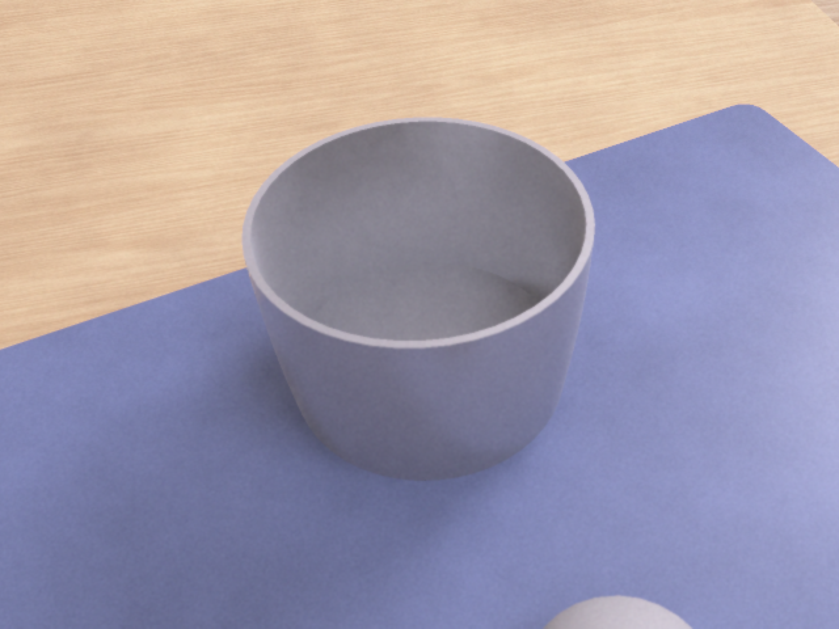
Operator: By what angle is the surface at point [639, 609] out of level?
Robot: 39°
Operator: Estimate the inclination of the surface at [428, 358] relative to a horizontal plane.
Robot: 89°
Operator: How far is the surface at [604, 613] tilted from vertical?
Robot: 55°
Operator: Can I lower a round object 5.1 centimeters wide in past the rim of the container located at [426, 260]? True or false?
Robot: True
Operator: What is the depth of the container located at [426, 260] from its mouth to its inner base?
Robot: 5.2 centimeters
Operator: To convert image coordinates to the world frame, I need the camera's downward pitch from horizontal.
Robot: 46°
